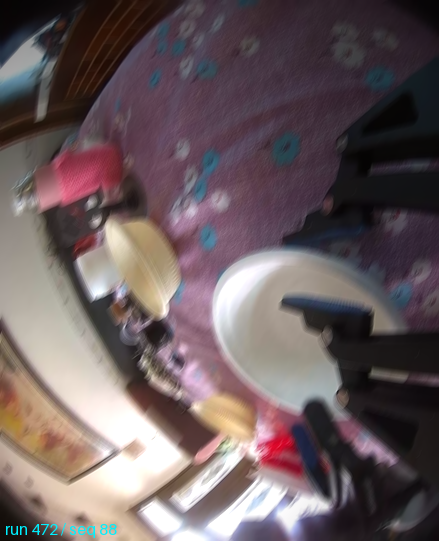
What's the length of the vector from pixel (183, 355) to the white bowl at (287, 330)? About 31.4 cm apart.
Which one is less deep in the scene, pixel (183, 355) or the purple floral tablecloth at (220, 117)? That's the purple floral tablecloth at (220, 117).
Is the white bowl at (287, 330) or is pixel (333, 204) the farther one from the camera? The farther one is the white bowl at (287, 330).
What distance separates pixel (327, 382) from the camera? It's roughly 14.6 cm from the lens.
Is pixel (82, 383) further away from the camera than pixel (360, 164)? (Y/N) Y
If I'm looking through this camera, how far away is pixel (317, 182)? Pixel (317, 182) sits about 12.0 cm away.
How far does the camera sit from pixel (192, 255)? Estimated at 23.1 cm.
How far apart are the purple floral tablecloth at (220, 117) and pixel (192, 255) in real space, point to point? 14.8 cm or so.
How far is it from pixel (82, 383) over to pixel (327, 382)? Best guess: 198.7 cm.
